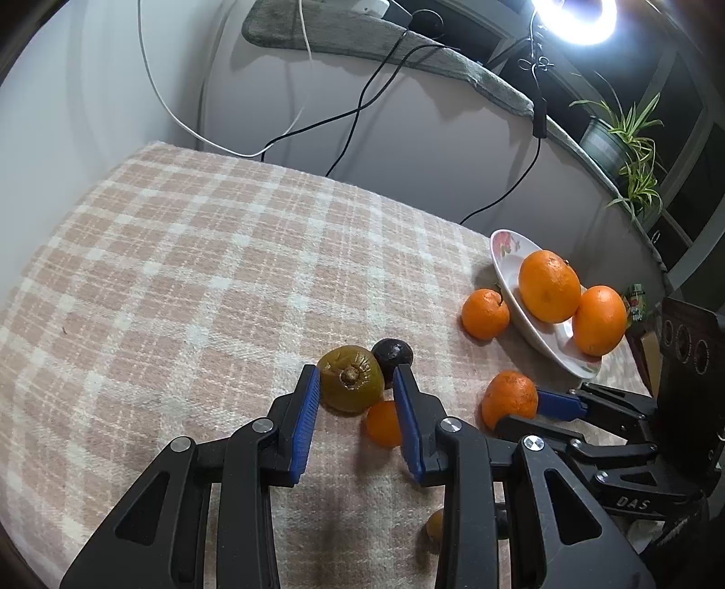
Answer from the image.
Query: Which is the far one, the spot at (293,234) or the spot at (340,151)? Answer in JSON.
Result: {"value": "spot at (340,151)"}
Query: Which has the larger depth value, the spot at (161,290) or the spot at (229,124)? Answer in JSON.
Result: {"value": "spot at (229,124)"}
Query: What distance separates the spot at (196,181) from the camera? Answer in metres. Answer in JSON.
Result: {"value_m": 0.191}
